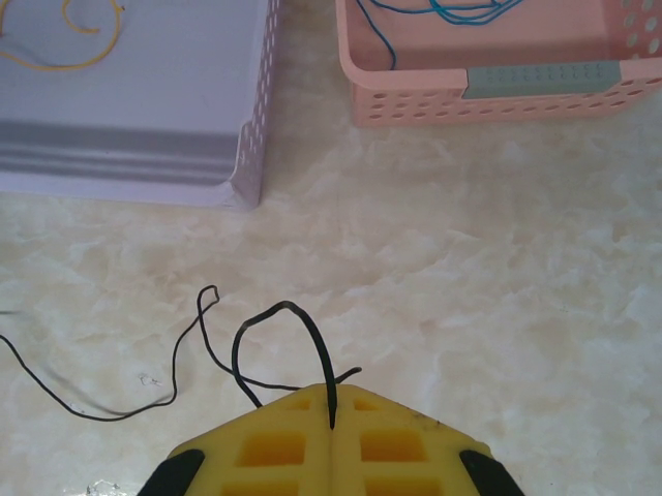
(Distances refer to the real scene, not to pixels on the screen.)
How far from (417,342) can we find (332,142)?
0.152 meters

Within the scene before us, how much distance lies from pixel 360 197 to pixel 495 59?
0.144 metres

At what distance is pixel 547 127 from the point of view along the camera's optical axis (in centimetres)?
29.0

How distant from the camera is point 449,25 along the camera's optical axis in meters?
0.298

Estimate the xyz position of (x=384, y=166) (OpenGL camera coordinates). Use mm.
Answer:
(38, 61, -289)

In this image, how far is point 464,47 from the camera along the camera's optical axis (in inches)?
11.64

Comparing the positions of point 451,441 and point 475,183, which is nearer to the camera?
point 451,441

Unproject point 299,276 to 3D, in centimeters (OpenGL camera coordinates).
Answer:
(-2.2, -1.6, -28.0)

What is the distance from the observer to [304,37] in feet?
0.991

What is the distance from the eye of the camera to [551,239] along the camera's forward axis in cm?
28.0

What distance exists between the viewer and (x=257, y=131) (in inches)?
9.89

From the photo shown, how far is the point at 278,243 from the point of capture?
0.927ft

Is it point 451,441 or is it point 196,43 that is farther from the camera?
point 196,43

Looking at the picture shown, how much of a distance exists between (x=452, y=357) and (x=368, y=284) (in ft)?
0.241

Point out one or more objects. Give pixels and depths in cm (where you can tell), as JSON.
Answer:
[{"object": "yellow wire", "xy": [62, 66]}, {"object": "lavender plastic basket", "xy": [134, 156], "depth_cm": 29.0}, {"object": "pink plastic basket", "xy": [467, 98], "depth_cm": 21.9}, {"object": "thin black cable", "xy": [329, 373]}]

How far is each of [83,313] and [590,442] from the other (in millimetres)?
350

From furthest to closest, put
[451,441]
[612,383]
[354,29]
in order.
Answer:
1. [354,29]
2. [612,383]
3. [451,441]

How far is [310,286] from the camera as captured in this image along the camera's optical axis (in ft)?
0.914
